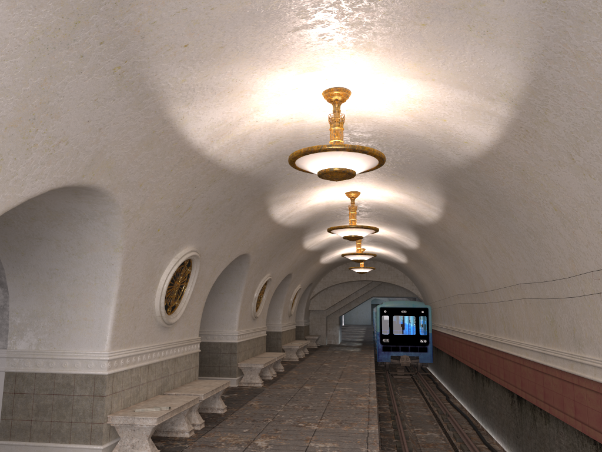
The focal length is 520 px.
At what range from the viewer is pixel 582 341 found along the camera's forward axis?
246 inches

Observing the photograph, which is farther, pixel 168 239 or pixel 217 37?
pixel 168 239

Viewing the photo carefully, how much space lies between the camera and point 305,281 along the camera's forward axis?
20586 millimetres

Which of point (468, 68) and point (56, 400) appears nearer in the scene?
point (468, 68)

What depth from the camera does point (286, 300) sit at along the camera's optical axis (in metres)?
18.0

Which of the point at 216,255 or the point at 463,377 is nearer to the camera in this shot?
the point at 216,255

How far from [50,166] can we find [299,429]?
17.4 ft

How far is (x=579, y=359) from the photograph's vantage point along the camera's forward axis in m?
6.35

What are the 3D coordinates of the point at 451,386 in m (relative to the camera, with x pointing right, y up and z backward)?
(5.06, -5.42, -17.56)

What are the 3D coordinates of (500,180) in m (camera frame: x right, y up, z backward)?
(2.43, 0.55, -6.35)

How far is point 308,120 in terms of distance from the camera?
6.25m

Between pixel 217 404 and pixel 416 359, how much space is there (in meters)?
14.2

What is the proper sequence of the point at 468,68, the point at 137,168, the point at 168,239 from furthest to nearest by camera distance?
the point at 168,239, the point at 137,168, the point at 468,68

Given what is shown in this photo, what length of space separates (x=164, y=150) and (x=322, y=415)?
17.9 feet

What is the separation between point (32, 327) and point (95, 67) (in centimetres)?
386

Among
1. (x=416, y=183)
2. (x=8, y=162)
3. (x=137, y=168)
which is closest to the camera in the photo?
(x=8, y=162)

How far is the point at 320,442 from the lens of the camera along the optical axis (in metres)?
6.90

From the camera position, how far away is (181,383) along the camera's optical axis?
8.41 metres

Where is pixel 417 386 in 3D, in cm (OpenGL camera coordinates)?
(441, -609, -1981)

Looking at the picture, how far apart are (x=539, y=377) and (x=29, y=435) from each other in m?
7.07

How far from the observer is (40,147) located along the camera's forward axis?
3.94 meters

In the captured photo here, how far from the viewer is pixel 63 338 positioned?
20.3 feet

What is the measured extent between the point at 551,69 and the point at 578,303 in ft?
11.4
